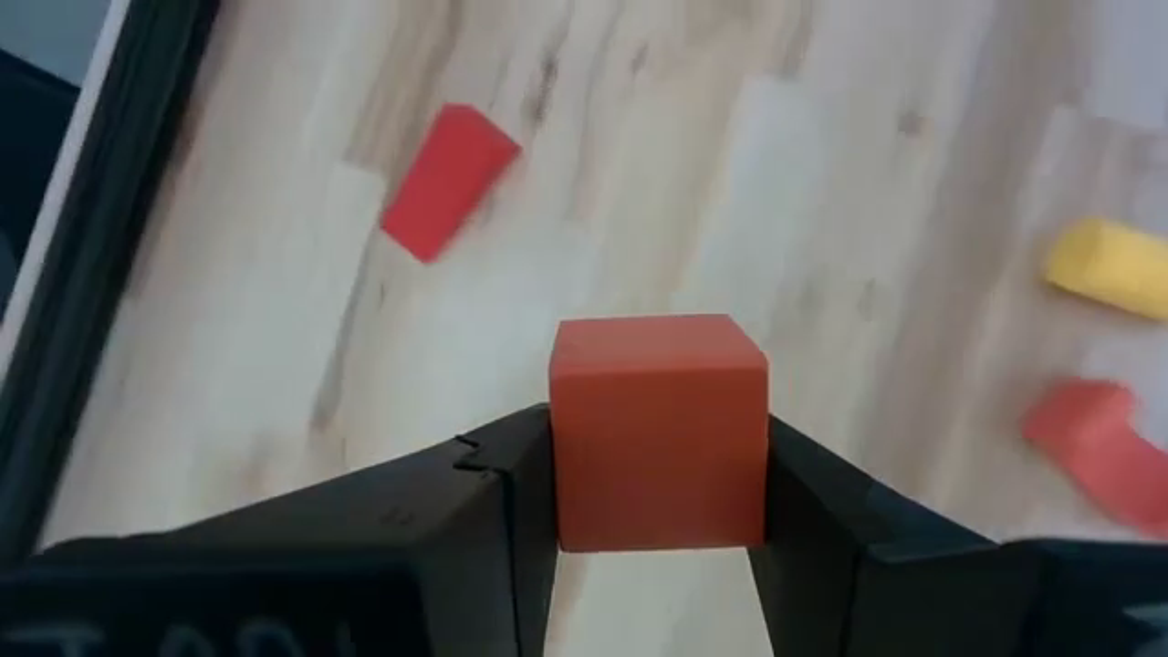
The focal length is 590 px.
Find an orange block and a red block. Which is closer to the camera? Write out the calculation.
Orange block: pixel (659, 376), depth ≈ 8.0 cm
Red block: pixel (468, 152), depth ≈ 23.6 cm
Comparison: 8.0 < 23.6
Answer: orange block
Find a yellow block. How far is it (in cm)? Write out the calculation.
Location: (1108, 258)
Edges: (1103, 302), (1129, 226)
Size in pixels = √((1129 − 1103)² + (302 − 226)²) = 80 px
True size ≈ 3.0 cm
Depth = focal length × true size ÷ size in pixels = 590 × 3.0 ÷ 80 = 22.1 cm
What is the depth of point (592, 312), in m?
0.253
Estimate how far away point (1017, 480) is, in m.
0.249
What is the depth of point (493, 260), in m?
0.255
